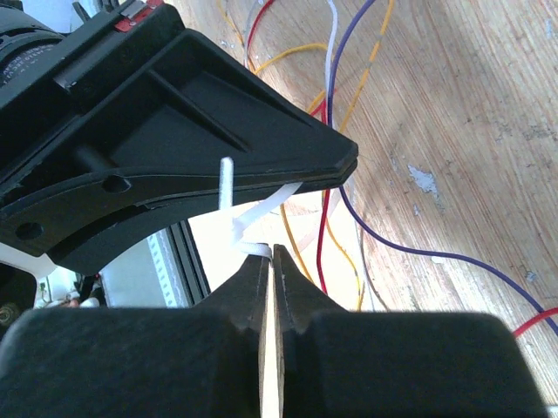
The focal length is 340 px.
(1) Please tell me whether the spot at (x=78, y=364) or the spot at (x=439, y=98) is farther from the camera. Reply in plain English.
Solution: It's the spot at (x=439, y=98).
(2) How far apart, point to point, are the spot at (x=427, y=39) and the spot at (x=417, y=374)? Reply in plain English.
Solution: roughly 14.9cm
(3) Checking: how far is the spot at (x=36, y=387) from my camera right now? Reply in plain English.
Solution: Somewhere near 3.0cm.
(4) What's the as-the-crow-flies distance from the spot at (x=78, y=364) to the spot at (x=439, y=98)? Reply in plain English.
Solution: Close to 15.1cm.
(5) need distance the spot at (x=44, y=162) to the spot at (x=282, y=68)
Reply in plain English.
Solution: Just about 14.7cm.
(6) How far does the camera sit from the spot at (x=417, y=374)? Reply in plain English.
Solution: Depth: 3.1cm.
